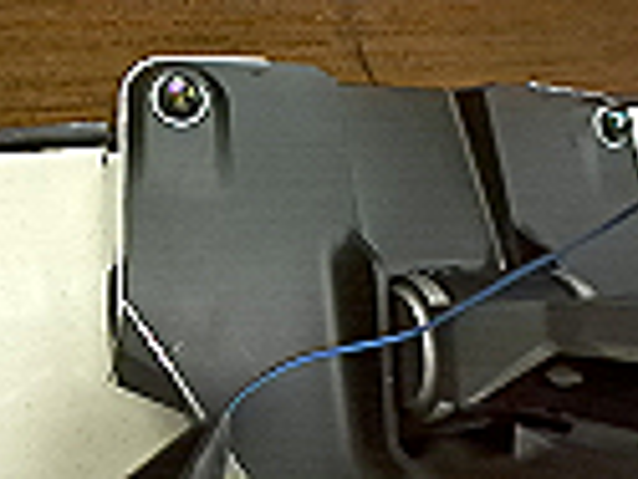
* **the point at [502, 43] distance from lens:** 0.975 meters.
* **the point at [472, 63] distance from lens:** 0.932 meters.
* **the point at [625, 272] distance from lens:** 0.596 meters.
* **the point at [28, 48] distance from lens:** 0.679 meters.
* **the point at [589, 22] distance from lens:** 1.059 meters.
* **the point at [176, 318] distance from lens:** 0.396 meters.
